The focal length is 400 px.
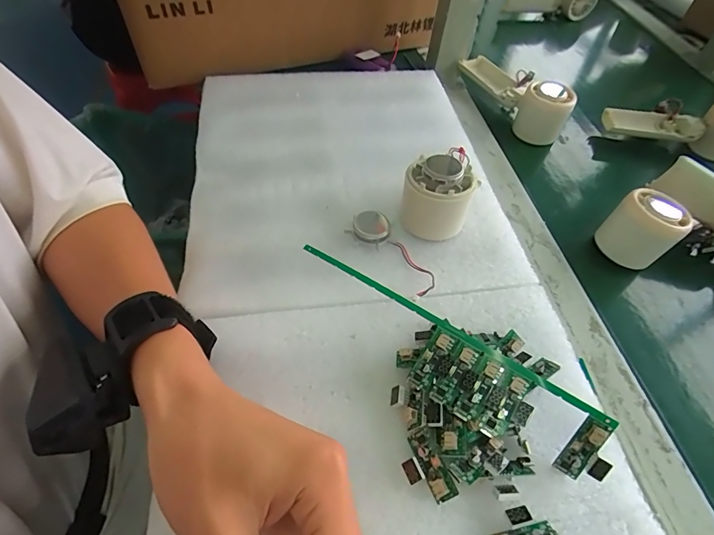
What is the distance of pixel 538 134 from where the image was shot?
0.495 m

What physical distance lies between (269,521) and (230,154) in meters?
0.332

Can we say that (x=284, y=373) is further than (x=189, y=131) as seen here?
No

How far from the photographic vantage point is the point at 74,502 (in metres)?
0.300

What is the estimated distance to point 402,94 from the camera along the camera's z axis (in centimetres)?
47.6

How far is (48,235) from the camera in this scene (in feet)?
0.892

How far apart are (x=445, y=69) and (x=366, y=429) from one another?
522mm

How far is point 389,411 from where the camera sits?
25.1 cm

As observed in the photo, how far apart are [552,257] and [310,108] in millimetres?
300

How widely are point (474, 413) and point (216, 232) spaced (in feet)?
0.802

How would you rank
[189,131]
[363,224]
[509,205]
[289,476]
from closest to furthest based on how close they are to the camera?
[289,476]
[363,224]
[509,205]
[189,131]

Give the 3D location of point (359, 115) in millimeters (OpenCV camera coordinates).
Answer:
(2, -172, 457)

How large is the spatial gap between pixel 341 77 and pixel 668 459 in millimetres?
490

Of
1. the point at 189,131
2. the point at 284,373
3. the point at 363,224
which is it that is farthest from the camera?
the point at 189,131

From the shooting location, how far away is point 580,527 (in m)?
0.222

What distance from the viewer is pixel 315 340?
27.7 cm

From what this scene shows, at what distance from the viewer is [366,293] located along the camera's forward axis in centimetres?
30.1

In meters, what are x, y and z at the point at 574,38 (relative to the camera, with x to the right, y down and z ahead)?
(0.401, -0.421, 0.745)

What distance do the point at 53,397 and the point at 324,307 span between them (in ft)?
0.525

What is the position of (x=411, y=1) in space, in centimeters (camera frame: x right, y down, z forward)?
(7.4, -36.1, 54.9)

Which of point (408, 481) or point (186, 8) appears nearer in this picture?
point (408, 481)

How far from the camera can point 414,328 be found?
11.32 inches

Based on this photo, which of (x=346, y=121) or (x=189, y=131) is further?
(x=189, y=131)
